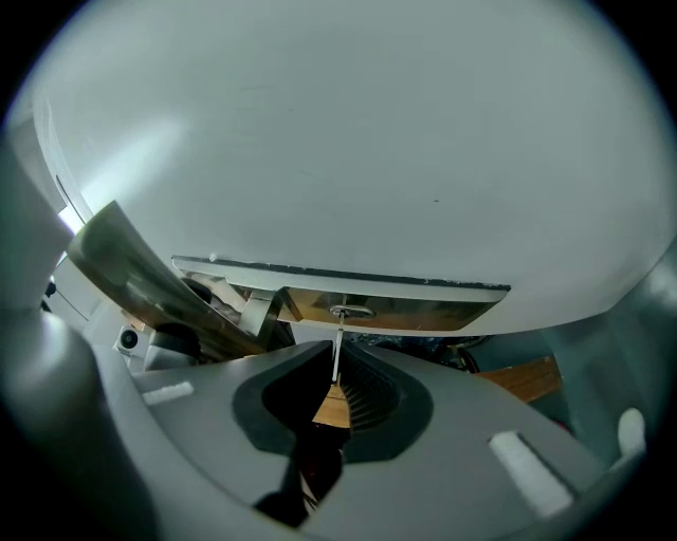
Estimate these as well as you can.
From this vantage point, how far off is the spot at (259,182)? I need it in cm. 7.9 cm
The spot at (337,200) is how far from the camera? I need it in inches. 3.3 in
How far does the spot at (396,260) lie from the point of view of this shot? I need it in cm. 11.2 cm
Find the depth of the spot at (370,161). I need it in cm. 6.4 cm
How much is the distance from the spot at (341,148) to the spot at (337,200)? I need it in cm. 2.7 cm
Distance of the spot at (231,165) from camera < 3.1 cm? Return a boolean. false
